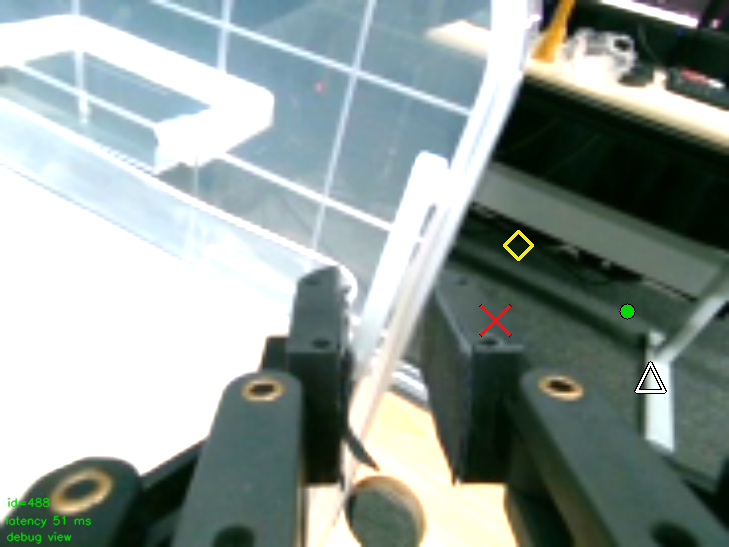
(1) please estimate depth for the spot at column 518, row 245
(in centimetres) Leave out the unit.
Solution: 191
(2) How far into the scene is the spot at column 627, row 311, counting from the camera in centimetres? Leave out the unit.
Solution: 172
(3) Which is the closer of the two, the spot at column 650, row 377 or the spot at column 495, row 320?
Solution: spot at column 495, row 320
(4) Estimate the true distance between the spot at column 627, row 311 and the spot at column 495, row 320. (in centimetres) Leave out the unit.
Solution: 186
